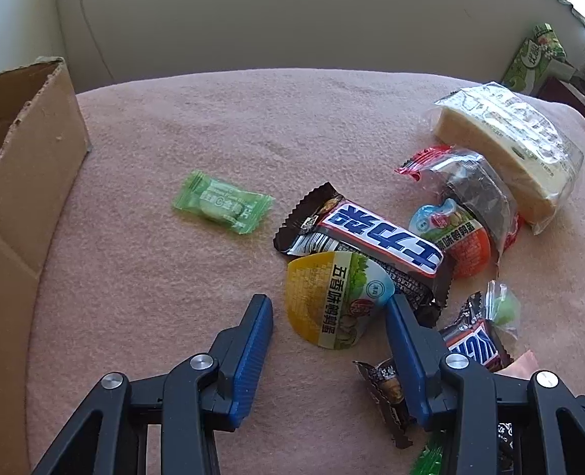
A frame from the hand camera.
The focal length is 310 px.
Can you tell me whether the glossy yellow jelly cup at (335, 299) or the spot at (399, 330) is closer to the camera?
The spot at (399, 330)
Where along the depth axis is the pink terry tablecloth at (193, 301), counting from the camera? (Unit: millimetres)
127 mm
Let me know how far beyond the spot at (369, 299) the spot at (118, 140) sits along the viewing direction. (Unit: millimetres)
57 mm
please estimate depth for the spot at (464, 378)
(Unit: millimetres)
65 mm
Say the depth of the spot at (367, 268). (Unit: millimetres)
115 mm
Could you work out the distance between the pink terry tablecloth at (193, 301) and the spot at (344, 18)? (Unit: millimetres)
640 mm
